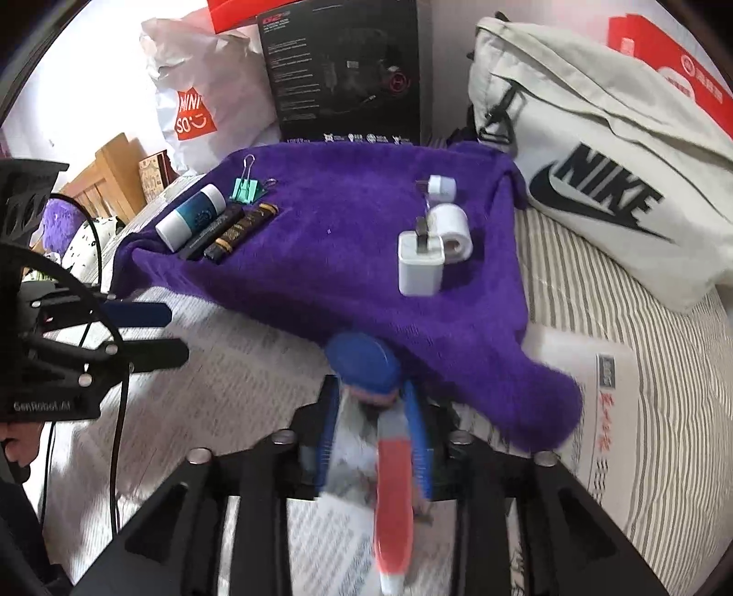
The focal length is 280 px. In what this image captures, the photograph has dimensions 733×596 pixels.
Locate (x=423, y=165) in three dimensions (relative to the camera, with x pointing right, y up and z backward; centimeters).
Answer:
(4.9, 14.3, -24.5)

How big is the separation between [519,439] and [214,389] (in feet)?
0.561

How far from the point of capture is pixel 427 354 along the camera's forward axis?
122mm

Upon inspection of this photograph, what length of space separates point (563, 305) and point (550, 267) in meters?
0.038

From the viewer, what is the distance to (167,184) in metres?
0.580

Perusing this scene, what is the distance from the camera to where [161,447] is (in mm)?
122

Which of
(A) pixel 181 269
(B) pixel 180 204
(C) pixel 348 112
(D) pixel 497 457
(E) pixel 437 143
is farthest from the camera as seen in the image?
(E) pixel 437 143

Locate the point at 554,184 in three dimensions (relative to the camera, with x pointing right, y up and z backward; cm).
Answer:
(15.5, 10.9, -18.6)

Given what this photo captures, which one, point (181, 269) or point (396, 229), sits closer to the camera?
point (181, 269)

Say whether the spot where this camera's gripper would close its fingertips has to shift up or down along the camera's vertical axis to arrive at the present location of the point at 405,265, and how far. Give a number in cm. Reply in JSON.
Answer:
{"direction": "up", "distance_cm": 6.3}

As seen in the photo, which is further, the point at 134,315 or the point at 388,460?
the point at 134,315

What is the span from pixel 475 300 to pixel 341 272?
0.295 ft

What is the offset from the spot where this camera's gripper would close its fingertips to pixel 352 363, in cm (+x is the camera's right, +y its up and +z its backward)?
(-1.0, 1.5, 1.0)

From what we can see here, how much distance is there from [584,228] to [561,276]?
0.064 meters

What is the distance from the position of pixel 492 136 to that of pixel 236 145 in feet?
1.139

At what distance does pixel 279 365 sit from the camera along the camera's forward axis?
0.510 feet

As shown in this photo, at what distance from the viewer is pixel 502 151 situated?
0.684ft

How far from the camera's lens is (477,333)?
11.4cm

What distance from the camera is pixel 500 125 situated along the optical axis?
7.43 inches

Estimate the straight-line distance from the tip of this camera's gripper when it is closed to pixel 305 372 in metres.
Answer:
0.045

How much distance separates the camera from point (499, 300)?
12.5 cm

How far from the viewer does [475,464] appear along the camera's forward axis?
6.5 centimetres

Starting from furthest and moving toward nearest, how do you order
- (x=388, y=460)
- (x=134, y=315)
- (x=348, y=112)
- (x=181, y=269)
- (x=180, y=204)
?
1. (x=348, y=112)
2. (x=180, y=204)
3. (x=181, y=269)
4. (x=134, y=315)
5. (x=388, y=460)

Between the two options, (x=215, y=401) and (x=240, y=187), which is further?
(x=240, y=187)

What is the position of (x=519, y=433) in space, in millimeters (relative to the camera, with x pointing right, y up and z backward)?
(69, -57, -111)

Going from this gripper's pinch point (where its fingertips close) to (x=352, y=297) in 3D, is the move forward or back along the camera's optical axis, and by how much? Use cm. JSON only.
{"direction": "forward", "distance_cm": 4.6}

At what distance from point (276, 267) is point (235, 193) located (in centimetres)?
14.6
